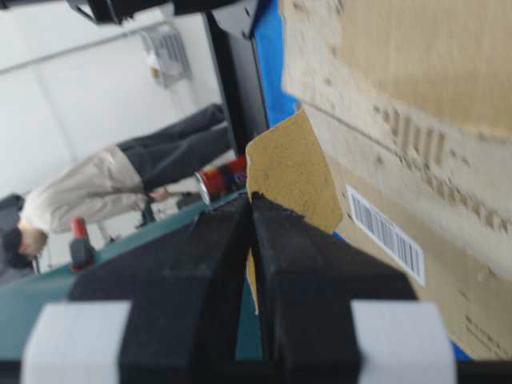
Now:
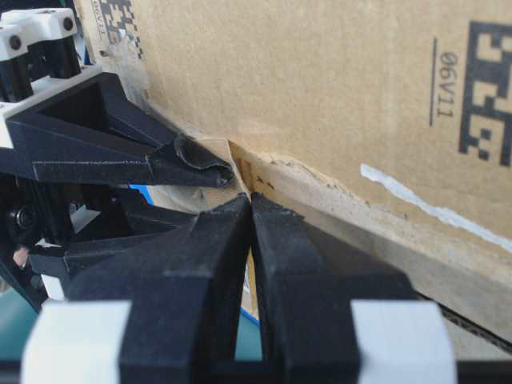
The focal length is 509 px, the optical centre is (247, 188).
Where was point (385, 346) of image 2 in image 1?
on the gripper
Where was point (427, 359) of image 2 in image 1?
on the gripper
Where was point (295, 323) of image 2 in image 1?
on the gripper
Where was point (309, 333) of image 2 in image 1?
on the gripper
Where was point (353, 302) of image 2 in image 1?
on the gripper
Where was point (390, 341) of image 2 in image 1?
on the gripper
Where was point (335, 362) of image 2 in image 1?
on the gripper
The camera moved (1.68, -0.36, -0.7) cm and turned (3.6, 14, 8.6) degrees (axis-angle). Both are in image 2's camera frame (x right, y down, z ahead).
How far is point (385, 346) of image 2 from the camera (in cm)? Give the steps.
Same point in image 1: it moves with the camera, so can't triangulate
Depth by eye ≈ 6.3 cm
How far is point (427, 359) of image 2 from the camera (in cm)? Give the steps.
Same point in image 1: it moves with the camera, so can't triangulate
Depth by eye ≈ 6.1 cm
